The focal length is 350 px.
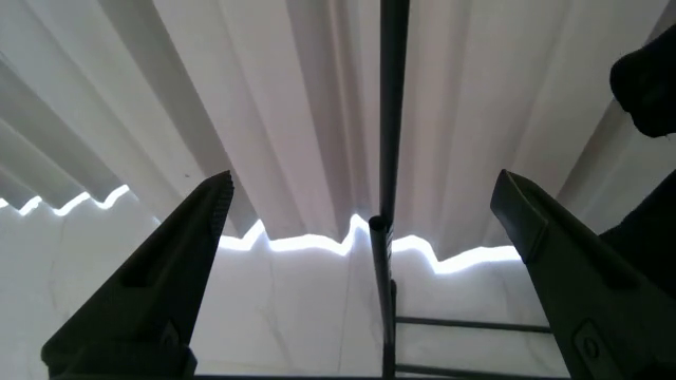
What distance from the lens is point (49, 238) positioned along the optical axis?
4.506 feet

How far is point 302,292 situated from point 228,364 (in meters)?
0.311

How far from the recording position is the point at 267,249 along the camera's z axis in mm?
1256

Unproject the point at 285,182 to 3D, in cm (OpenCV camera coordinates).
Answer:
(-15.3, -3.6, 109.6)

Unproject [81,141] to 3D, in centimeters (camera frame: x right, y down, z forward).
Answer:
(-87.2, -18.0, 117.8)

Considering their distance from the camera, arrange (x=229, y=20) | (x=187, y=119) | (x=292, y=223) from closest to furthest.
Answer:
(x=229, y=20)
(x=187, y=119)
(x=292, y=223)

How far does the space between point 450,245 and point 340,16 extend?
2.652 feet

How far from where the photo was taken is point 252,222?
4.295ft

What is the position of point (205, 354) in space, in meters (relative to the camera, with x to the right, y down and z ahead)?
(-0.406, 0.509, 1.083)

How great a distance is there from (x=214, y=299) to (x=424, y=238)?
29.66 inches

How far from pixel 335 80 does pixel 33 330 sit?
132.7cm

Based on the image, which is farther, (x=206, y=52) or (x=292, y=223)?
(x=292, y=223)

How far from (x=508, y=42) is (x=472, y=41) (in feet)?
0.213

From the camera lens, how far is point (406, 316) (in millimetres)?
1090

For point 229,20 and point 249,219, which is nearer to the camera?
point 229,20

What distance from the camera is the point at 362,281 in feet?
3.811

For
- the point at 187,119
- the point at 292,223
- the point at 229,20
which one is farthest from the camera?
the point at 292,223

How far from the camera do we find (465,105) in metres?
0.764

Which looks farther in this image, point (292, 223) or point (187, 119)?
point (292, 223)

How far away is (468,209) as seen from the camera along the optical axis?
103.0cm

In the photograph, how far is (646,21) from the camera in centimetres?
58.0

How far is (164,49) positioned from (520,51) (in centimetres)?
76.2

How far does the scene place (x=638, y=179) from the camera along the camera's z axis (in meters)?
0.829
